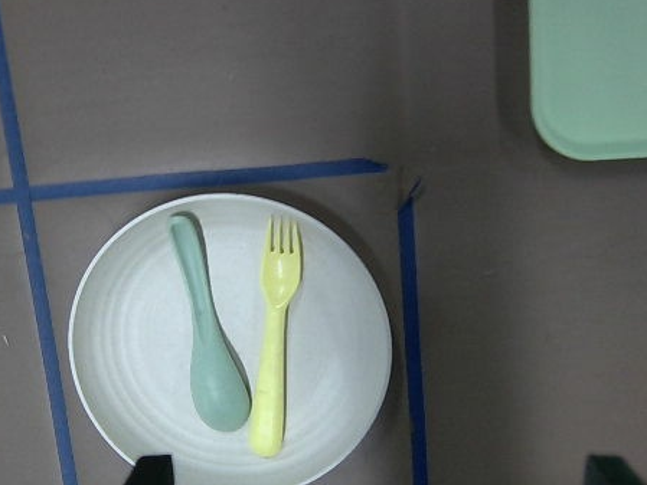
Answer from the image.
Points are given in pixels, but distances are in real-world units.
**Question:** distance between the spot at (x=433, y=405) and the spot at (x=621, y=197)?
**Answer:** 18.0 centimetres.

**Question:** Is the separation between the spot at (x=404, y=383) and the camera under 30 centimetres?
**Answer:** No.

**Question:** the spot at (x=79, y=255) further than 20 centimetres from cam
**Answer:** Yes.

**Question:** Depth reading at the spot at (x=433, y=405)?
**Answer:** 44.8 centimetres.

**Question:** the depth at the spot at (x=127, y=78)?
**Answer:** 41.4 centimetres.

